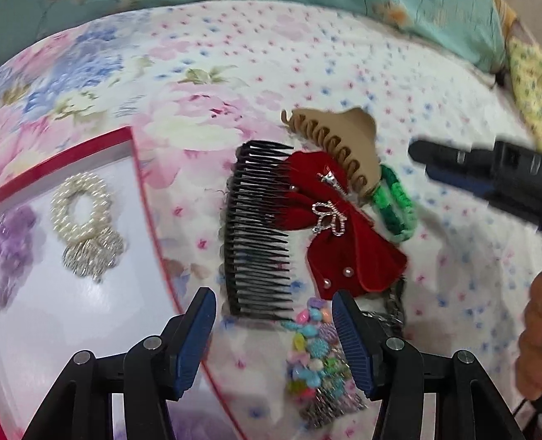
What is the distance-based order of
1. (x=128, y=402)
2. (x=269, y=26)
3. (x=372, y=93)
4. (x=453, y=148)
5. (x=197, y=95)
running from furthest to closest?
(x=269, y=26) → (x=372, y=93) → (x=197, y=95) → (x=453, y=148) → (x=128, y=402)

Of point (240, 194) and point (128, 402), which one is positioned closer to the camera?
point (128, 402)

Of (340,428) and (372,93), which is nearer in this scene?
(340,428)

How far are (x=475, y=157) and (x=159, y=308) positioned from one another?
210mm

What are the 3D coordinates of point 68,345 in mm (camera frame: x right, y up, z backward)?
(-143, -86, -120)

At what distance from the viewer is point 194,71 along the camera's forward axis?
0.831 feet

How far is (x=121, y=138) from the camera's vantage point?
0.175 metres

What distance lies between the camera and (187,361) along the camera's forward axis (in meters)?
0.073

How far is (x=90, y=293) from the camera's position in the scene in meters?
0.140

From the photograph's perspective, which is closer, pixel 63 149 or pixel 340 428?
pixel 340 428

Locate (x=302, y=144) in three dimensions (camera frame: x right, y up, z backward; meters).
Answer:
(0.030, 0.072, -0.236)

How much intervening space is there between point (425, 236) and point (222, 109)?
0.226 m

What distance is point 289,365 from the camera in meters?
0.152

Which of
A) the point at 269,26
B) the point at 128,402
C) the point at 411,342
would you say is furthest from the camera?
the point at 269,26

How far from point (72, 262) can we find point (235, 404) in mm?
151

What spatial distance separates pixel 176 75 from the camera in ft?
0.804

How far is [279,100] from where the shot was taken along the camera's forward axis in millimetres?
263

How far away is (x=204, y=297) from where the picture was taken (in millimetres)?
105

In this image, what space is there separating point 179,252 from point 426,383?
0.161 metres

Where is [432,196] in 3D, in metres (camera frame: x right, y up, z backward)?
(0.156, 0.024, -0.212)

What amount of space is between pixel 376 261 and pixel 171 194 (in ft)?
0.515

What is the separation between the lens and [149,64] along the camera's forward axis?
0.246 metres

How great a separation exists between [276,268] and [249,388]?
8.5 cm
